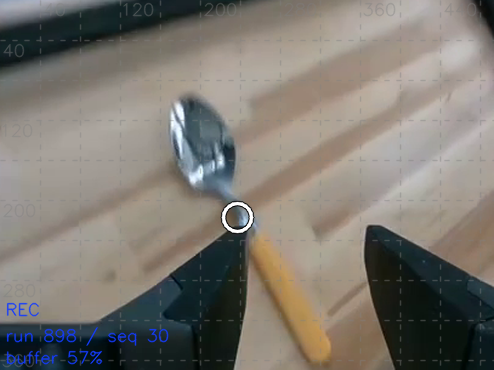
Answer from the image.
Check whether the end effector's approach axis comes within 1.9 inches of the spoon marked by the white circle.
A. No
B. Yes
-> A.
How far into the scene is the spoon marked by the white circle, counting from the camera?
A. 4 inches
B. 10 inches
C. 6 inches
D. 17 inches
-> B.
